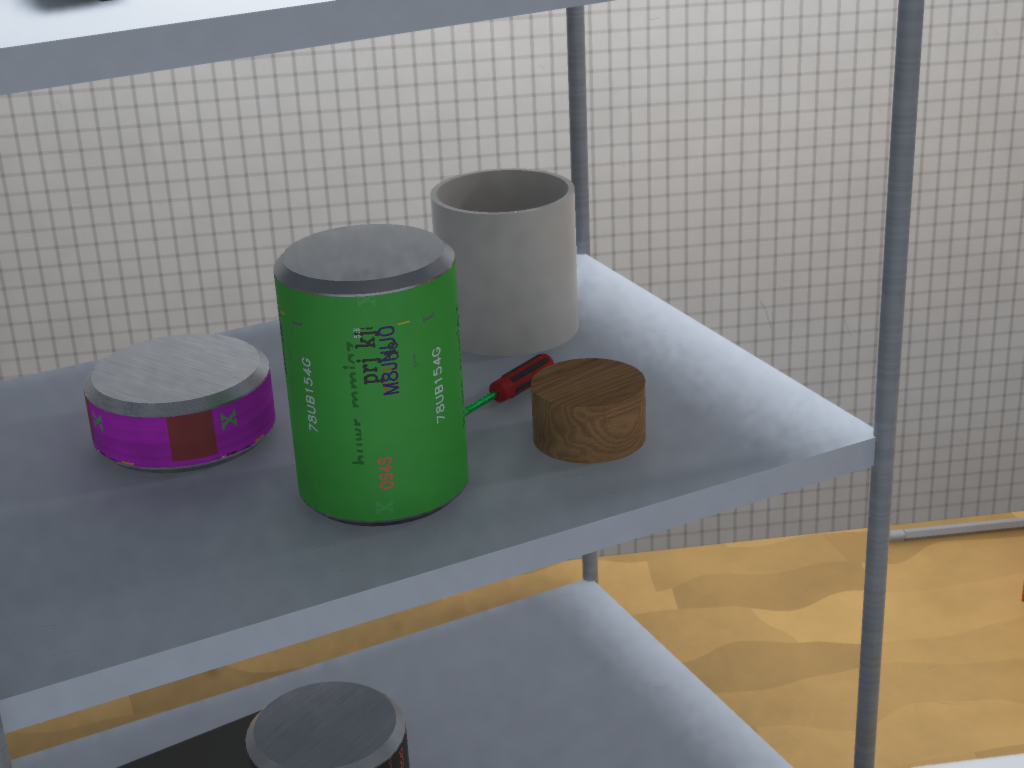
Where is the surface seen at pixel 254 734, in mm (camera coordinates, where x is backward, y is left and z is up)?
(-735, 118, -161)

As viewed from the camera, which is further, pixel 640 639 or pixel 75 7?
pixel 640 639

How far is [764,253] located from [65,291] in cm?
55.4

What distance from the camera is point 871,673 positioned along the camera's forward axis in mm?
772

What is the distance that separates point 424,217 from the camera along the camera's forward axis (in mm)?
1247

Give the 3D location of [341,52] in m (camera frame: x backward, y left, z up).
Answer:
(-1.185, 0.126, 0.246)

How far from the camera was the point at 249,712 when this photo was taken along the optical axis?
3.059 ft

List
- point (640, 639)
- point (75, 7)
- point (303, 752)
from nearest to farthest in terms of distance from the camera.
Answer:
point (75, 7), point (303, 752), point (640, 639)

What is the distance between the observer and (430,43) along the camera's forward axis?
3.908 feet

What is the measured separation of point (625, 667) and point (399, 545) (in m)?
0.340

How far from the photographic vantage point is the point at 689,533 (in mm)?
1401

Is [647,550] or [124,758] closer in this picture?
[124,758]

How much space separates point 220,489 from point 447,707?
28.1 centimetres

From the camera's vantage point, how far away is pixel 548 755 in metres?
0.885

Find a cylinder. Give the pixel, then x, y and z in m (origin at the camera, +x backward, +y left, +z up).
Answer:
(588, 410), at (-0.699, -0.033, -0.012)

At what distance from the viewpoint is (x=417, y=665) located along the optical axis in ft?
3.175

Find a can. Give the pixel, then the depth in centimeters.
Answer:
(373,372), 63.4 centimeters

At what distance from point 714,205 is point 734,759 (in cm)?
53.2

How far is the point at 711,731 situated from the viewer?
2.945 ft
